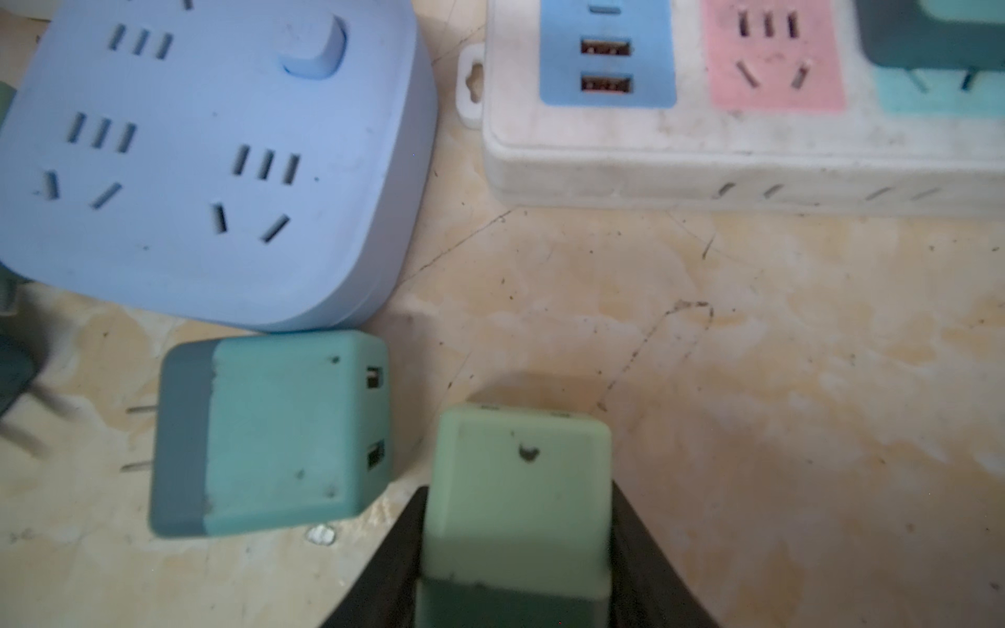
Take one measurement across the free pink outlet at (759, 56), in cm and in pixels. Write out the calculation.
True span ≈ 3.4 cm
Opposite edges: (706, 56), (839, 56)
Apparent span = 839 - 706 = 133 px
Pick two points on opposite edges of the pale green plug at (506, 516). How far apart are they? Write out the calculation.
True span ≈ 4.0 cm
Opposite edges: (424, 516), (611, 516)
Apparent span = 611 - 424 = 187 px
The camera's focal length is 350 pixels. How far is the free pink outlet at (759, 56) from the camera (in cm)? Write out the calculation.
Depth = focal length · true span / apparent span = 350 · 3.4 / 133 = 8.9 cm
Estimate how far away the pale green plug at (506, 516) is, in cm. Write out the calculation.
Depth = focal length · true span / apparent span = 350 · 4.0 / 187 = 7.5 cm
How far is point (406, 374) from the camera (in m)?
0.105
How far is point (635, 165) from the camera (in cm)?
8.7
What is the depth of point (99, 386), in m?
0.105
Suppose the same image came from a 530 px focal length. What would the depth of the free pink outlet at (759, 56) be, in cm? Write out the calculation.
Depth = focal length · true span / apparent span = 530 · 3.4 / 133 = 13.5 cm
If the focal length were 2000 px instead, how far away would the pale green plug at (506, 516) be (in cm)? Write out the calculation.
Depth = focal length · true span / apparent span = 2000 · 4.0 / 187 = 42.8 cm
